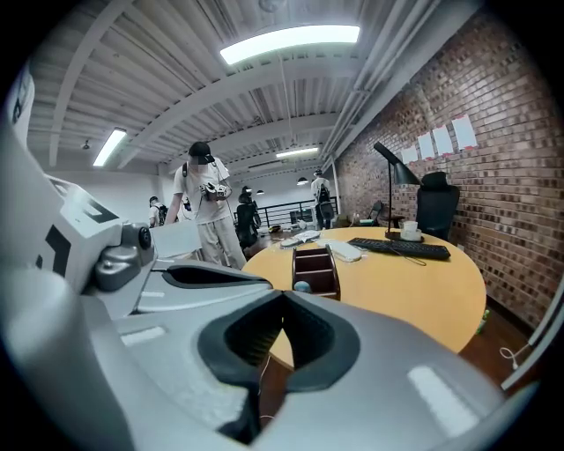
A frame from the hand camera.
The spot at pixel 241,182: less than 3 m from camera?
No
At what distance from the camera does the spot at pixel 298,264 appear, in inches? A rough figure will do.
Around 13 in.
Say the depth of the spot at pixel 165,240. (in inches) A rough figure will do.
33 in.
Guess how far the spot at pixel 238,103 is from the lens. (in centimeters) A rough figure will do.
Somewhere near 193 cm.
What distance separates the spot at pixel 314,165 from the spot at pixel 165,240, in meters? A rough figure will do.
Approximately 4.97 m.
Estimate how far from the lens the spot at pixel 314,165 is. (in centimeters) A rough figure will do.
Looks like 470 cm.
